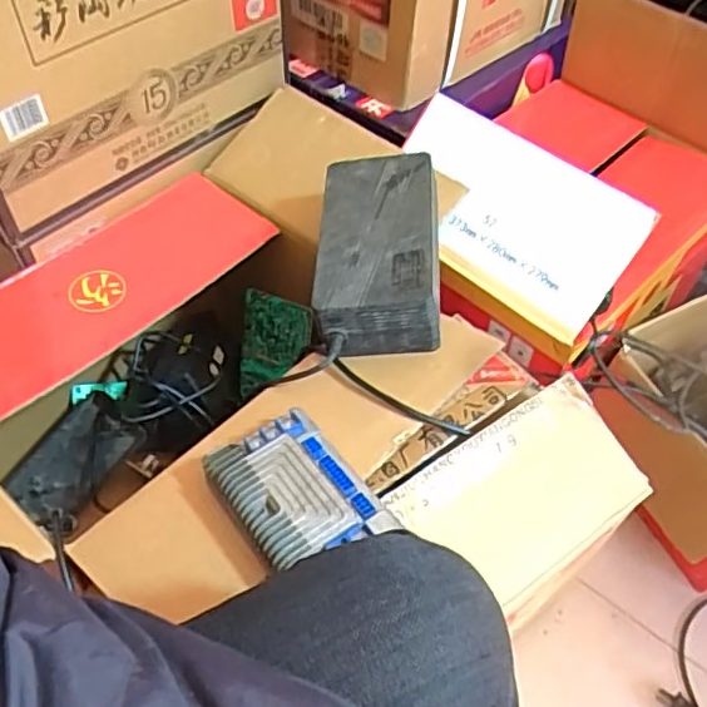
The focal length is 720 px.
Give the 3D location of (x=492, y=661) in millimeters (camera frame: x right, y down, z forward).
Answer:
(55, 122, 286)

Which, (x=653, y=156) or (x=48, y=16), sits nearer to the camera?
(x=48, y=16)

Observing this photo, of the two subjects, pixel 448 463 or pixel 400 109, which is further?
pixel 400 109

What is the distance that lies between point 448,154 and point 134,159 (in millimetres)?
326

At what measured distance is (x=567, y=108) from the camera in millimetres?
914

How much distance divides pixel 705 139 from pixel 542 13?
0.261 meters

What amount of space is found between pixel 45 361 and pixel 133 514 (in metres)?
0.196

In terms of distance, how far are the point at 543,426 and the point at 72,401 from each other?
557 millimetres

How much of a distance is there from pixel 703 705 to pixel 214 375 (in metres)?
0.615

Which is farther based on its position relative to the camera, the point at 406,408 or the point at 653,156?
the point at 653,156

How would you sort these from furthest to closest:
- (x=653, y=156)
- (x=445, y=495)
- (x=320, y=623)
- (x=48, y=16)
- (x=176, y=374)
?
(x=653, y=156) > (x=176, y=374) > (x=48, y=16) > (x=445, y=495) > (x=320, y=623)

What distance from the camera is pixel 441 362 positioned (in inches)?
24.57

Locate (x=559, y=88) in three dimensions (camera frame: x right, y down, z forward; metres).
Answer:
(0.265, -0.341, 0.927)

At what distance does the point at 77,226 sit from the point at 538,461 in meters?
0.515

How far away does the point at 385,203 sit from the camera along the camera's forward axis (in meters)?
0.656

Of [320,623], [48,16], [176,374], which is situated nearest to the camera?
[320,623]

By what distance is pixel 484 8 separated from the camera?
2.692ft

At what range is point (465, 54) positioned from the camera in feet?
2.765

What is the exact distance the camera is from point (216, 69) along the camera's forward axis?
77.3 centimetres

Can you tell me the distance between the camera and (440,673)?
0.272 m

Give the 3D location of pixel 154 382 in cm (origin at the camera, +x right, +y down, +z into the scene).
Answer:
(-20.9, 3.1, 75.8)

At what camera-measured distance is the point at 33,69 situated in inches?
24.32

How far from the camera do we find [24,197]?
681mm
